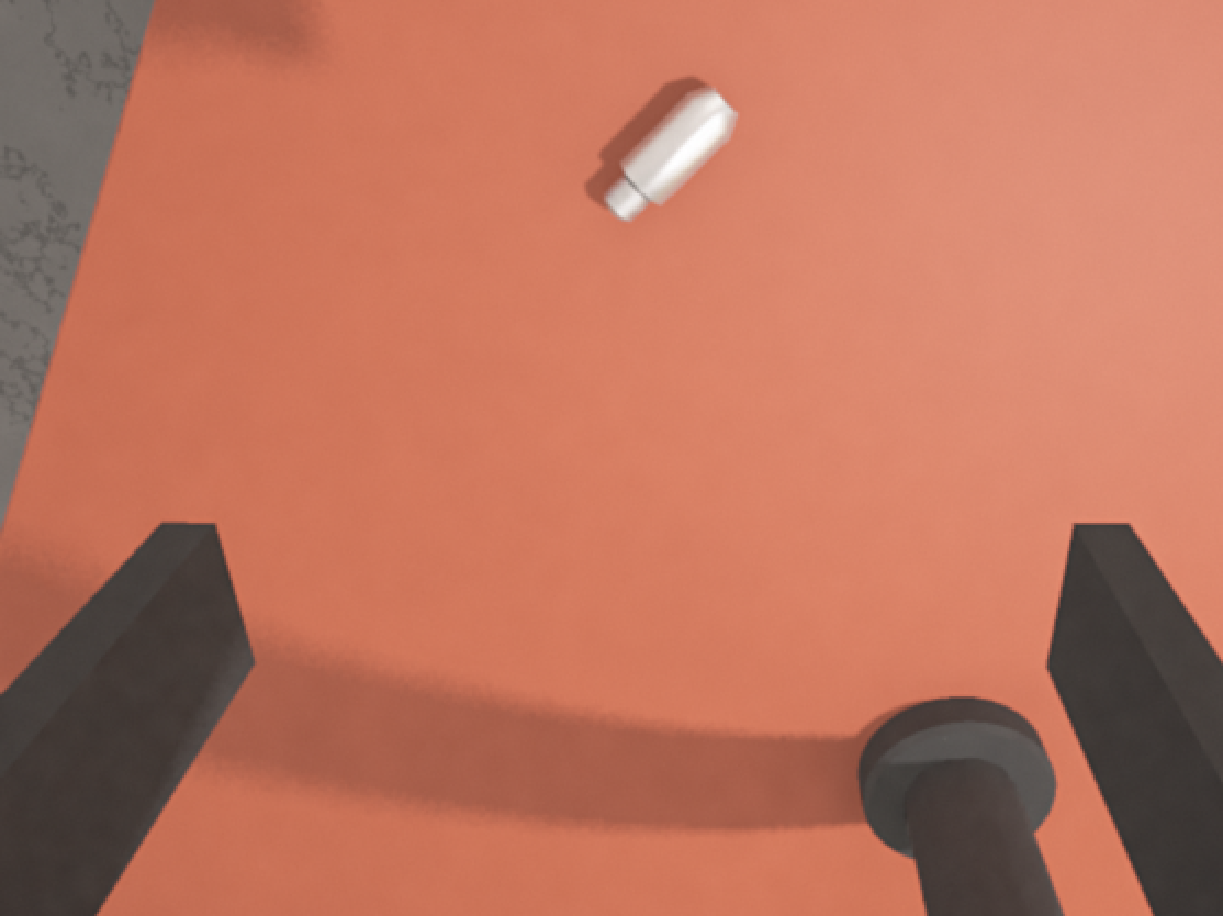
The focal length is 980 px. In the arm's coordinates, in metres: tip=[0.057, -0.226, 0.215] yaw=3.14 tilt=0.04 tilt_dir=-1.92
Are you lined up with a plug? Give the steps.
Plug: pixel (672, 152)
Spot straight below the gripper: (687, 180)
Offset right in the picture ~ -0.004 m
Offset up in the picture ~ 0.014 m
Picture right, in the arm's axes = (cos(yaw), sin(yaw)) = (cos(3.14), sin(3.14)) = (-1.000, 0.002)
Picture up, in the arm's axes = (-sin(yaw), cos(yaw)) = (-0.002, -1.000)
Move = offset right * picture right + offset up * picture up = -0.004 * (-1.000, 0.002) + 0.014 * (-0.002, -1.000) = (0.004, -0.014) m
Goal = tip + move = (0.057, -0.226) + (0.004, -0.014) = (0.061, -0.240) m
Length of the move = sqrt(0.004**2 + (-0.014)**2) = 0.015 m
Lined up (within 0.02 m)? 0.015 < 0.02, so yes
